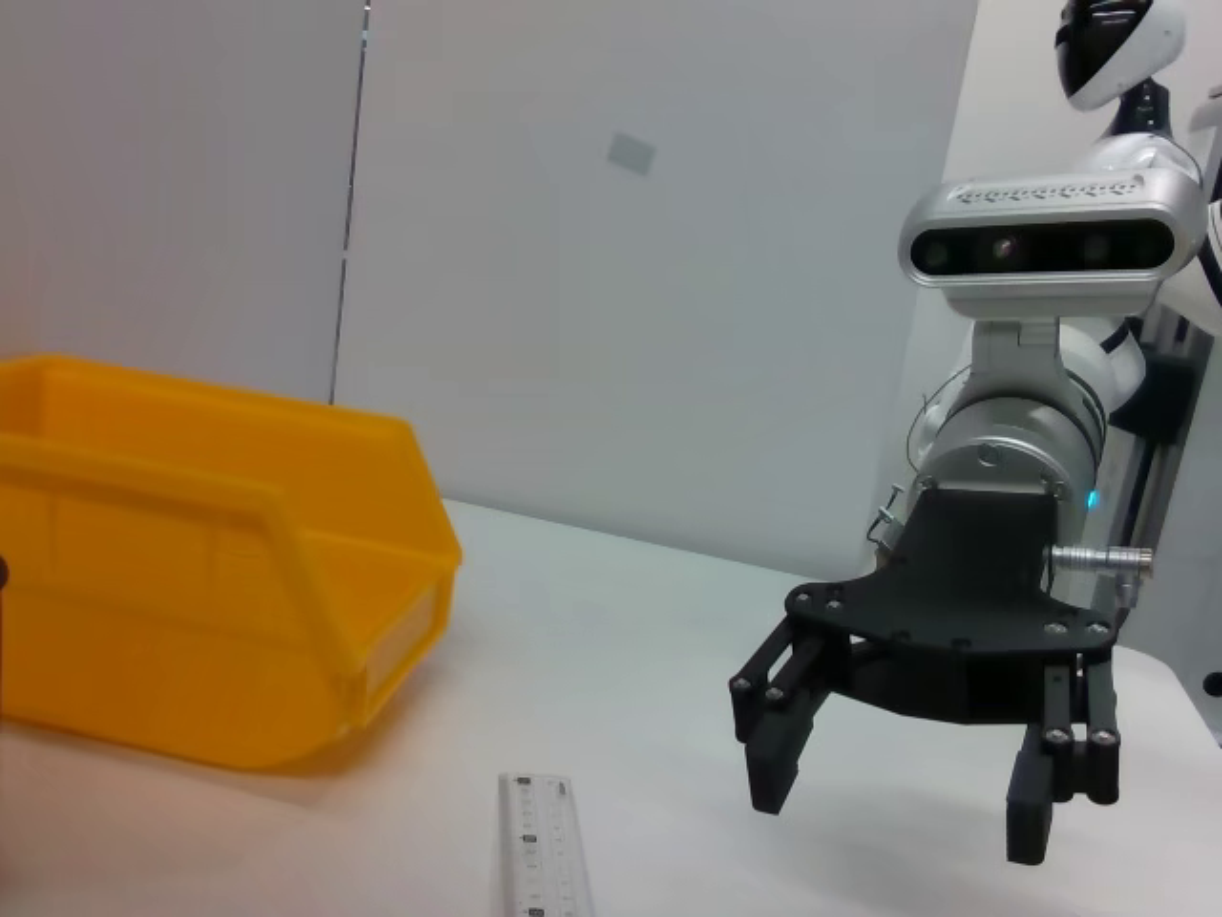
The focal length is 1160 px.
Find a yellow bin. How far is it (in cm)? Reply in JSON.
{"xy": [212, 572], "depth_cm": 42.7}
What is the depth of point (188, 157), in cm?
65.5
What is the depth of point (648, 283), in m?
0.804
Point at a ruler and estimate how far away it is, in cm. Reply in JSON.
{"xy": [543, 849], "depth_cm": 43.0}
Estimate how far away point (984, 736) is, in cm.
59.3
